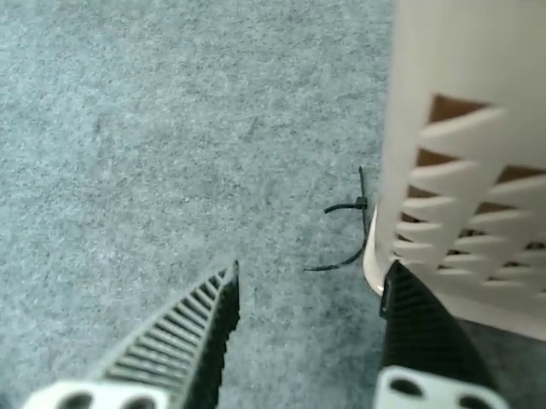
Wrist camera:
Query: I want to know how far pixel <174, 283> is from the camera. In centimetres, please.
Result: I'd say 19.8 cm.
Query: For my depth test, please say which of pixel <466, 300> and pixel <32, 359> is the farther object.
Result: I'd go with pixel <32, 359>.
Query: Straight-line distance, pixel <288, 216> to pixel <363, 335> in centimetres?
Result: Roughly 6.9 cm.
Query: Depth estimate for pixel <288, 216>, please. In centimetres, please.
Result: It's about 20.4 cm away.
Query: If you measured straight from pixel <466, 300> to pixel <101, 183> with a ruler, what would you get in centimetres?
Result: That's roughly 20.2 cm.
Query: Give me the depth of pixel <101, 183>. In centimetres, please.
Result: Its depth is about 23.4 cm.
